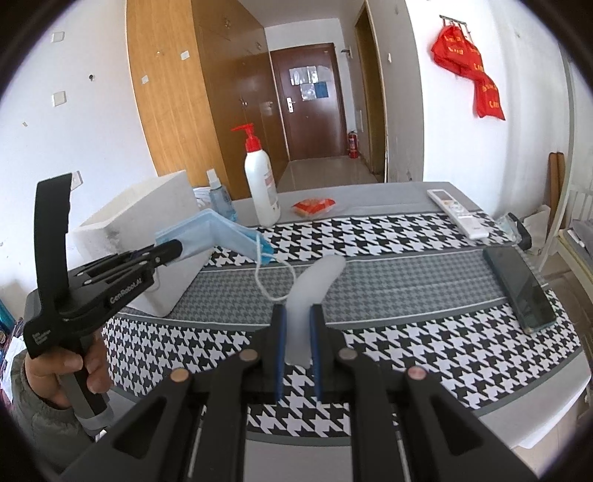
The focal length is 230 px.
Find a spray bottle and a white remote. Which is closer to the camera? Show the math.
Spray bottle: pixel (258, 168), depth ≈ 37.4 cm
White remote: pixel (468, 223), depth ≈ 31.6 cm
Depths: 31.6 < 37.4
Closer to the camera: white remote
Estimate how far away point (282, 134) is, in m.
3.347
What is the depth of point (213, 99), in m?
1.171
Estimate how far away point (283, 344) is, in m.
0.086
